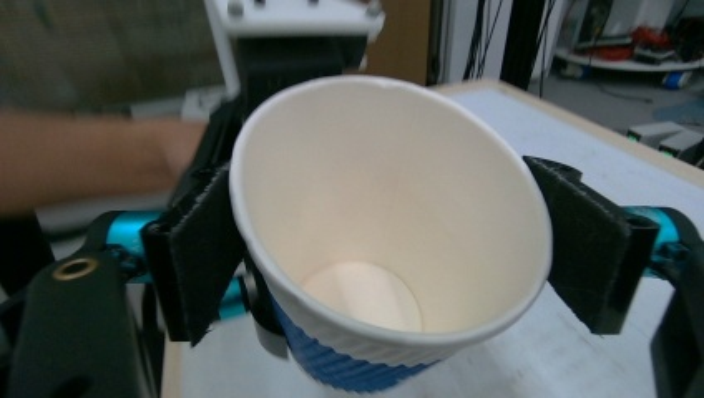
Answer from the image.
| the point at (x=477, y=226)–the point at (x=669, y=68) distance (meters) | 2.946 |
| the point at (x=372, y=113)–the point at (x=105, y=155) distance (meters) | 0.252 |
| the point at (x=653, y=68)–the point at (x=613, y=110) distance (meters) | 0.484 |
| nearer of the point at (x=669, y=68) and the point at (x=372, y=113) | point at (x=372, y=113) |
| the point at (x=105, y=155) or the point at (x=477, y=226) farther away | point at (x=105, y=155) |
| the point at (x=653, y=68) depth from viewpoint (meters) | 2.195 |
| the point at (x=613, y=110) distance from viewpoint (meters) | 2.041 |
